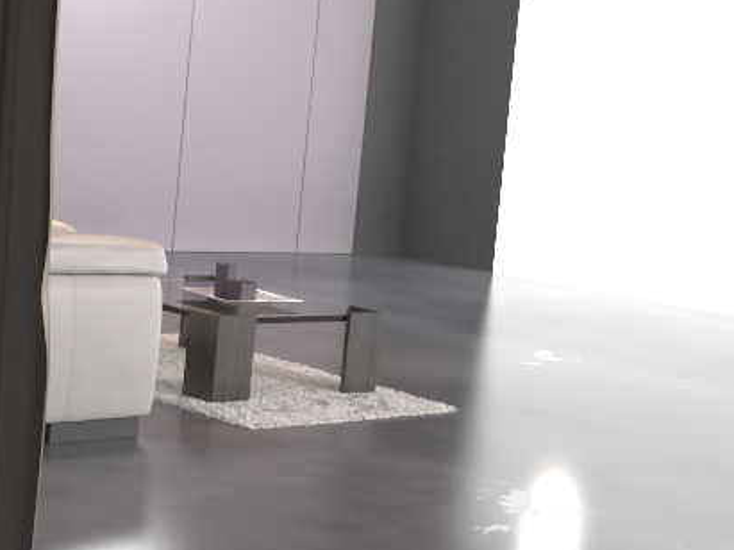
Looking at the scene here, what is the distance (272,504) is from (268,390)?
56.0 inches

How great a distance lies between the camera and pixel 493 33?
10.3 meters

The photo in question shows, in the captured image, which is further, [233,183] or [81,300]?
[233,183]

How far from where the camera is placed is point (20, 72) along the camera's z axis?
1724mm

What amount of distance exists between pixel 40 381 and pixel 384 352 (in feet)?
15.1

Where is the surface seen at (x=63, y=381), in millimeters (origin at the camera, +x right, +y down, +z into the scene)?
(-785, 274, 4101)

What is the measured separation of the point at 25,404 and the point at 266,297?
3605mm

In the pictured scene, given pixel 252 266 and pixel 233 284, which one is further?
pixel 252 266

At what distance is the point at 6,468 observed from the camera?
1.77 metres

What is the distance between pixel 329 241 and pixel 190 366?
18.3 ft

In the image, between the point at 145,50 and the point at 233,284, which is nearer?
the point at 233,284

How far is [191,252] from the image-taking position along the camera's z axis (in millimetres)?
9659

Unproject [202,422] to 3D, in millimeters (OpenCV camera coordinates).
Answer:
(-477, 426, 4608)

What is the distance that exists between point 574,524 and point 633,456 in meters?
0.94

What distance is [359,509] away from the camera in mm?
3770

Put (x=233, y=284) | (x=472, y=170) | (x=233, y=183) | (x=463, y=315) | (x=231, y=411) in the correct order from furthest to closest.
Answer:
(x=472, y=170), (x=233, y=183), (x=463, y=315), (x=233, y=284), (x=231, y=411)

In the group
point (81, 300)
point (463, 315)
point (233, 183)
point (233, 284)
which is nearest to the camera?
point (81, 300)

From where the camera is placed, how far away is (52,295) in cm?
405

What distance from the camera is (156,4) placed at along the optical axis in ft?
30.3

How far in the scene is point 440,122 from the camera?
10.7 metres

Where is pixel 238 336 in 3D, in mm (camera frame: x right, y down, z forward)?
(-396, 188, 4875)

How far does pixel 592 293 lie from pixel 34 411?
7.93 m

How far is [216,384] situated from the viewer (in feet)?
15.9
